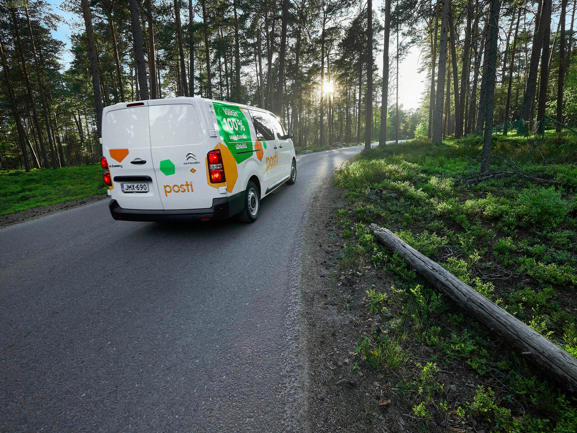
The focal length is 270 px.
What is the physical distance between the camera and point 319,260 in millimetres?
4067

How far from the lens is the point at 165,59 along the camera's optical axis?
2354cm

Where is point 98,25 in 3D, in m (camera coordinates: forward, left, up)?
(20.02, 13.72, 13.77)

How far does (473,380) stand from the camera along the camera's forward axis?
213 centimetres

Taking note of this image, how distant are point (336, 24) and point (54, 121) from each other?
3557 centimetres

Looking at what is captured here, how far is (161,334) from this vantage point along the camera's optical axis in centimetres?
259

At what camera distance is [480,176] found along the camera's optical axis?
7508 millimetres

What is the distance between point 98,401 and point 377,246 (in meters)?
3.62

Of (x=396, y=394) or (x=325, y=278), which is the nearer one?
(x=396, y=394)

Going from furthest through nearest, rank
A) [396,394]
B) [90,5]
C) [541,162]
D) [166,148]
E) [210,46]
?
1. [210,46]
2. [90,5]
3. [541,162]
4. [166,148]
5. [396,394]

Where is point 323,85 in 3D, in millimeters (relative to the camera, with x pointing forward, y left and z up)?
(29728, -3834, 14238)

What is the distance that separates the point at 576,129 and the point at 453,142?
5248mm

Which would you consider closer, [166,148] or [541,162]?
[166,148]

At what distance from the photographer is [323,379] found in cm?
212

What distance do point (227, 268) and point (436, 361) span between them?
8.62 ft

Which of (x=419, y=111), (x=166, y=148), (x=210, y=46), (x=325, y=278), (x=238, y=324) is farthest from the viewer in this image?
(x=419, y=111)

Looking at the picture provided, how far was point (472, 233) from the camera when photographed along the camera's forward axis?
448 cm

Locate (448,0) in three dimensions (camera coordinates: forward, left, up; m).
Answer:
(14.16, -8.33, 11.21)

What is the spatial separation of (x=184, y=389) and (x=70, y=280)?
8.83 feet

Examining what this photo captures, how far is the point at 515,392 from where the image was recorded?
201cm

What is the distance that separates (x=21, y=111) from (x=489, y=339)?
3491cm

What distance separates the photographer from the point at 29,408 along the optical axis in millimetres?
1911

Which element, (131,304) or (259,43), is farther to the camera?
(259,43)
